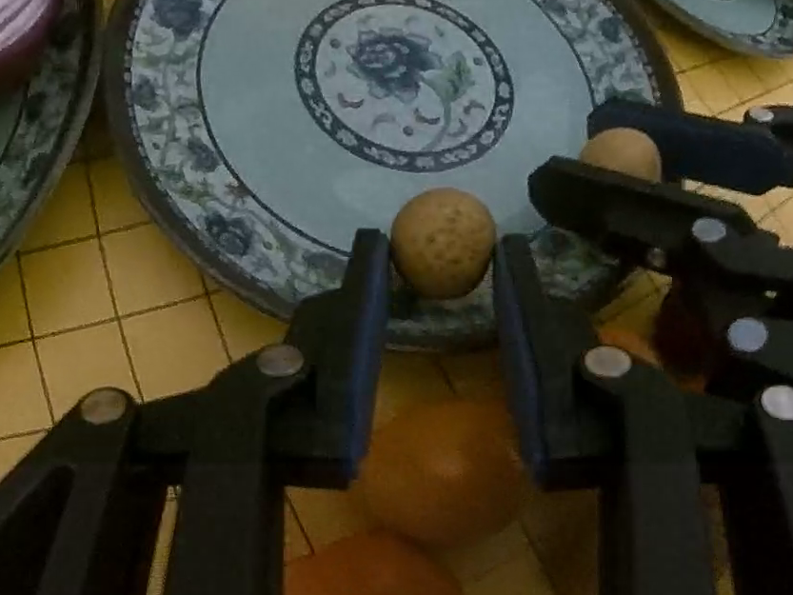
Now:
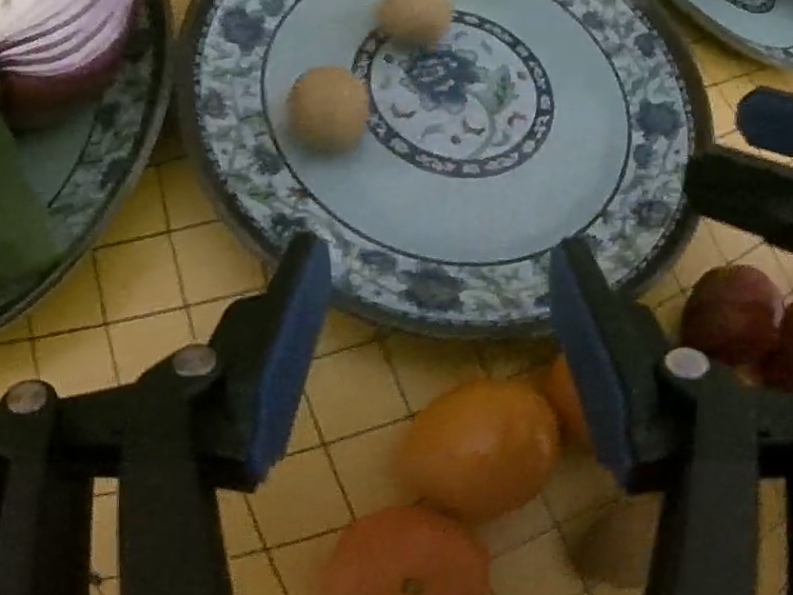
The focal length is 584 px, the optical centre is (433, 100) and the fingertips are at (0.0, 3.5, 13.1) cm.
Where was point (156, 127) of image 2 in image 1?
[82, 118]
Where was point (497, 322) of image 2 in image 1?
[459, 330]
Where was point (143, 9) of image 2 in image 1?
out of view
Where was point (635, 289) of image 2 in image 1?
[611, 289]
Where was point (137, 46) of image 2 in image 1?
[66, 31]
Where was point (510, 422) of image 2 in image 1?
[479, 440]
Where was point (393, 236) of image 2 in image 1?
[340, 237]
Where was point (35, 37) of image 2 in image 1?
out of view
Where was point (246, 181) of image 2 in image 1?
[178, 178]
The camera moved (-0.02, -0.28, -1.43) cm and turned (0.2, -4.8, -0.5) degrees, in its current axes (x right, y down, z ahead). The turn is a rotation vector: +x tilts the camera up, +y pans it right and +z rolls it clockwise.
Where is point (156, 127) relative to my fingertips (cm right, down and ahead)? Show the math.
Same point in image 1: (82, 118)
Lens distortion: too large to triangulate
Depth by eye ~ 14.3 cm
Right of the camera ~ -7.4 cm
Down from the camera ~ 0.7 cm
Offset = (right, down, depth) - fingertips = (-7.4, 0.7, 14.3) - (0.0, 3.5, 13.1) = (-7.4, -2.8, 1.2) cm
Is that point where the fingertips would close? no
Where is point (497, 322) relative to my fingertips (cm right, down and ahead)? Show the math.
Same point in image 1: (459, 330)
Lens distortion: small
Without the rotation = (459, 330) rotated by (-0.2, 4.8, 0.5) degrees = (506, 334)
Disparity in y = 334 - 322 = 12 px
Pixels from centre = 334 - 100 = 234 px
Depth = (focal length * move down - pixels from centre * move ahead) / disparity = (584 * (-0.28) - 234 * (-1.43)) / 12 = (-163.52 - (-334.62)) / 12 = 171.1 / 12 = 14.3 cm
Right of the camera ~ 1.6 cm
Down from the camera ~ 5.7 cm
Offset = (right, down, depth) - fingertips = (1.6, 5.7, 14.3) - (0.0, 3.5, 13.1) = (1.6, 2.2, 1.2) cm
Is that point where the fingertips would close? no
